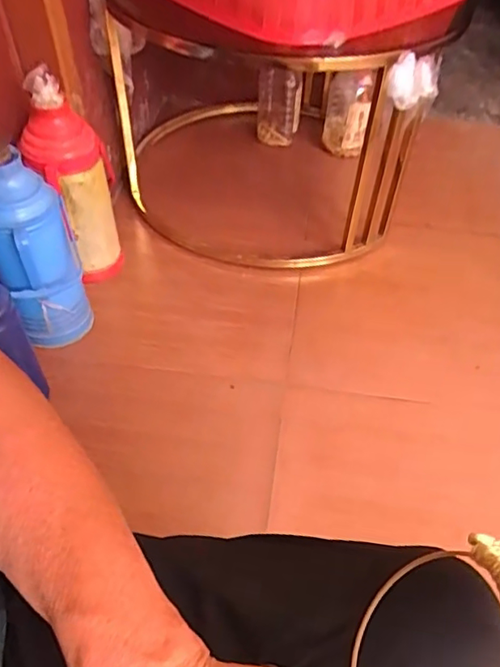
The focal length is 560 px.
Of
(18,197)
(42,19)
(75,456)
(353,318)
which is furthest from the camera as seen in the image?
(353,318)

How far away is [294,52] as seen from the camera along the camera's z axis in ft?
3.228

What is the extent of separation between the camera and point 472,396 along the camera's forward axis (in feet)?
3.582

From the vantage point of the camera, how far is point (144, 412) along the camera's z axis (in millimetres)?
1045

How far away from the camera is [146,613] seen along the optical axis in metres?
0.275

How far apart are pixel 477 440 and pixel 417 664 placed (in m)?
0.762

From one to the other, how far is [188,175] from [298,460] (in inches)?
36.17

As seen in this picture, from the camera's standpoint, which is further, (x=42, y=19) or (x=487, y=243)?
(x=487, y=243)

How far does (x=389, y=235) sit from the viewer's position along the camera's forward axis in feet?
4.619

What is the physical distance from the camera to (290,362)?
1.118m

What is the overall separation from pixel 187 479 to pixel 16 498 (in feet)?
2.161

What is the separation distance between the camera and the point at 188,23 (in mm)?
1079

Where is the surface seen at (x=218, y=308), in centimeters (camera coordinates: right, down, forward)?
(-6.6, -4.6, 123.4)

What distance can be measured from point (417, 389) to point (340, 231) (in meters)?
0.489

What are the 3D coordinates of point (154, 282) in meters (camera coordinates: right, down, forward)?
(-0.216, -0.107, 1.316)

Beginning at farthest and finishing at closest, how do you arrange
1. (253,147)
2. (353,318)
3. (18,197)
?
1. (253,147)
2. (353,318)
3. (18,197)

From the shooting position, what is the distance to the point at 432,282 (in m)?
1.285

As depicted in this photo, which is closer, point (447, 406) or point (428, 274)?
point (447, 406)

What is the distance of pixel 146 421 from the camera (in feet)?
3.375

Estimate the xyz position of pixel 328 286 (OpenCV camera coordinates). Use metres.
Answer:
(0.176, -0.097, 1.286)

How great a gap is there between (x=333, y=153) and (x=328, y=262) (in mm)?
457

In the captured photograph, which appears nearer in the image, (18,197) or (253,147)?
(18,197)

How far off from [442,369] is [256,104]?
3.026 ft
